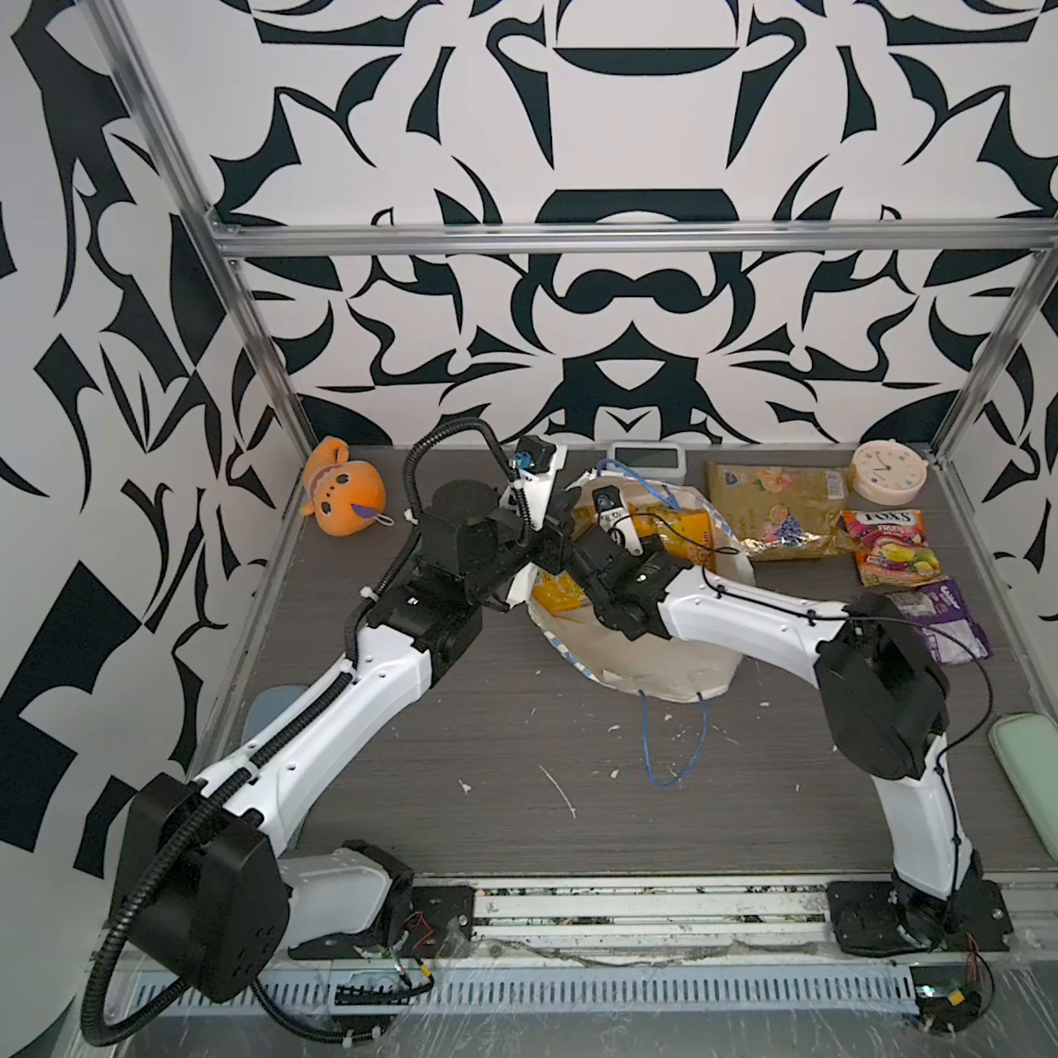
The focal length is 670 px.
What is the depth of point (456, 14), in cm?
76.4
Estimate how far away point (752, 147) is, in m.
0.875
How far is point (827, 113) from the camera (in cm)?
84.5
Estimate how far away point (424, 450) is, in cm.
52.1
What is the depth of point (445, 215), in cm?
94.2
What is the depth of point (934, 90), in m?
0.826
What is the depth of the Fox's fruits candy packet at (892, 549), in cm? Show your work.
Edges: (847, 549), (936, 549)
Actual size ~ 14.8 cm
Size in the image = 936 - 847 = 89 px
Distance = focal length * actual size / size in the image = 670 * 14.8 / 89 = 111.4 cm
